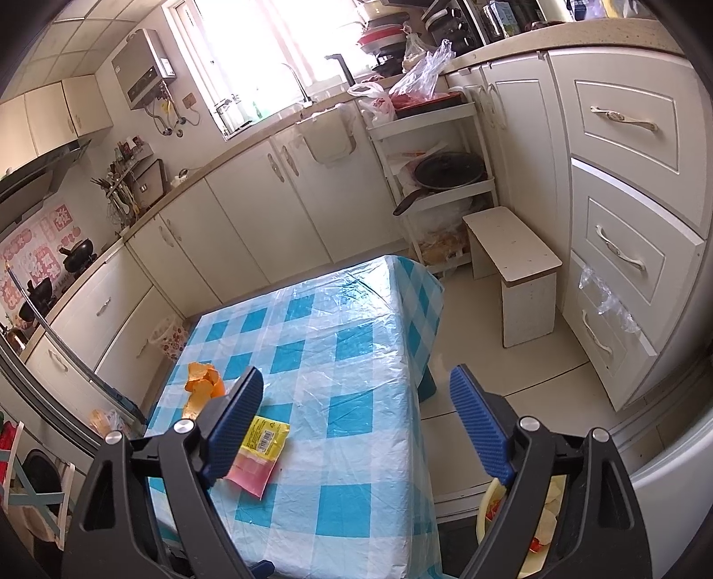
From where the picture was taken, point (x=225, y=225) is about 117.1 cm away.
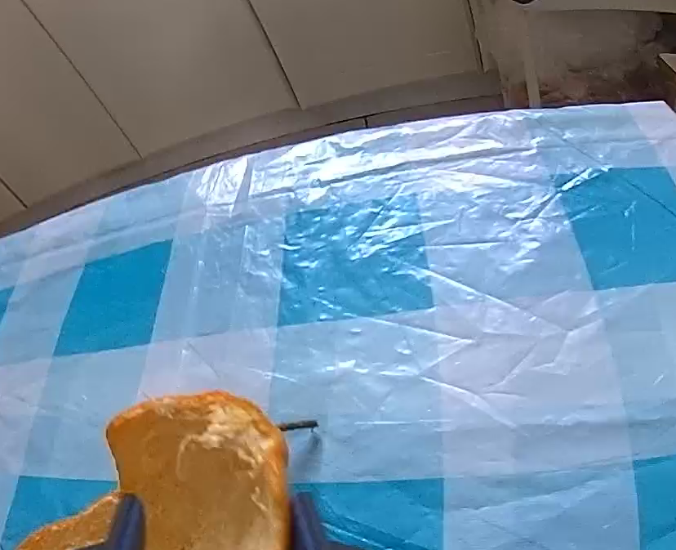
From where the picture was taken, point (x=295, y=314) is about 18.3 cm away.
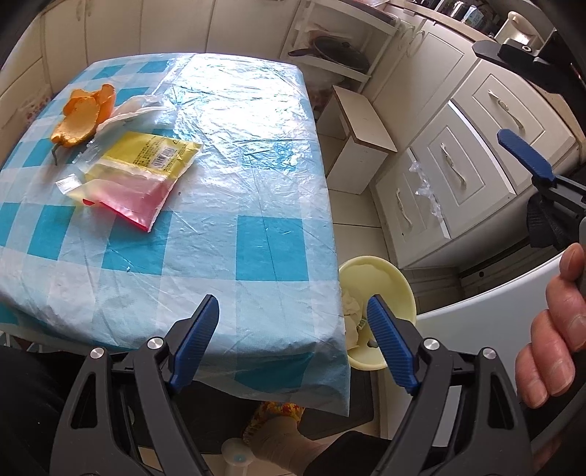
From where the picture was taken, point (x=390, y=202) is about 70.8 cm away.
